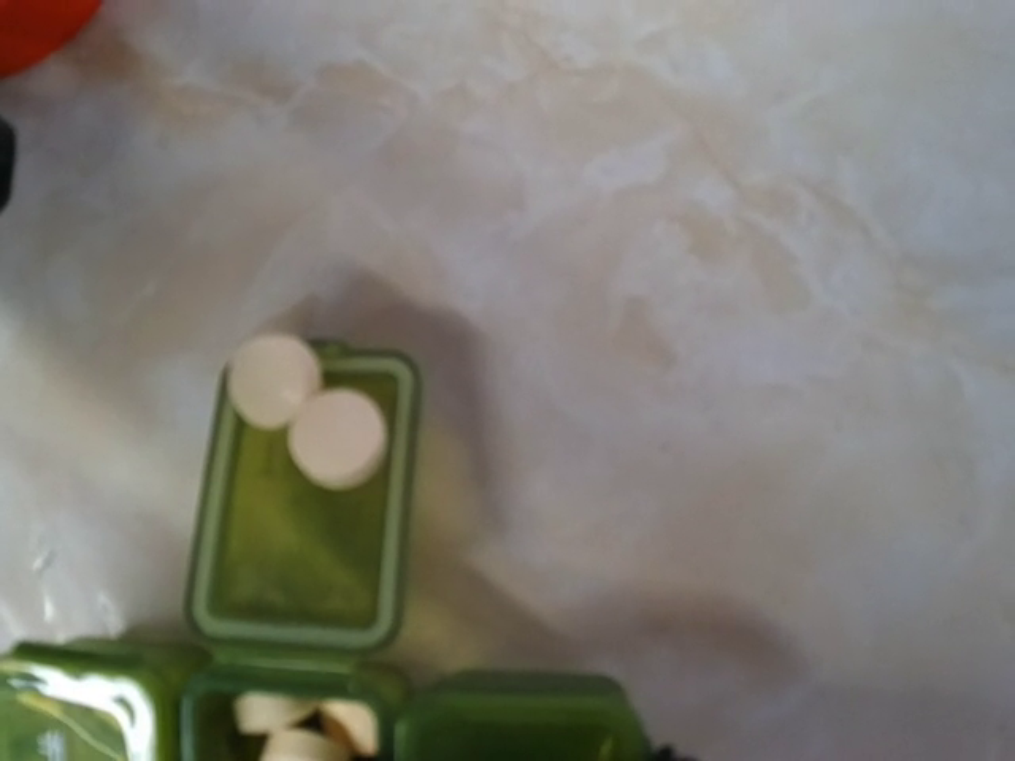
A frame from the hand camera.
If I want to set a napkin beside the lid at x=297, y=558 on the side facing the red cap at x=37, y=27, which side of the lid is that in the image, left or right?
left
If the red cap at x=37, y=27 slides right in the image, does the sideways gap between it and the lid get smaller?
yes
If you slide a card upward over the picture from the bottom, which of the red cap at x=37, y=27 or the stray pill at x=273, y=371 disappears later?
the red cap
